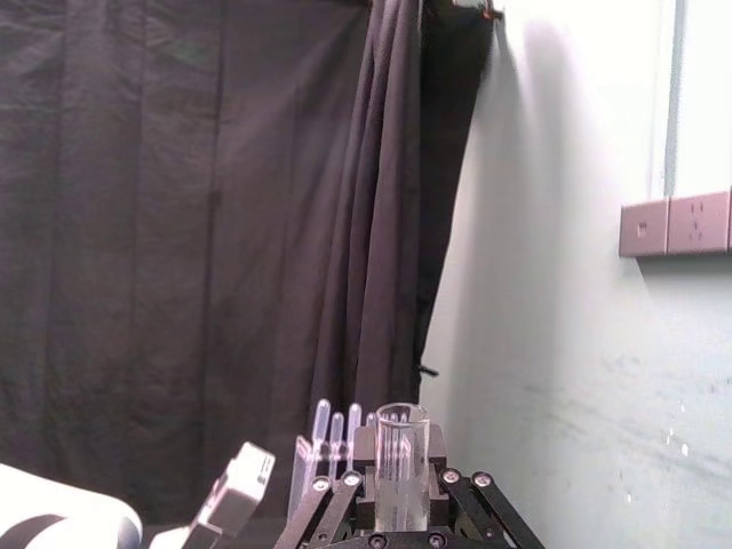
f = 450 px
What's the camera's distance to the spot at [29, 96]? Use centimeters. around 112.3 centimetres
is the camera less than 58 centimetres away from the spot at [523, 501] no
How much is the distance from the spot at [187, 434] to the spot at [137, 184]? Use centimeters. around 66.9 centimetres
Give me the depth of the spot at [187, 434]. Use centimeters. around 118.5 centimetres
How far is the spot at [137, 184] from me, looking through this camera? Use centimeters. around 117.2 centimetres
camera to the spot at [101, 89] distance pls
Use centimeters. around 116.2 centimetres
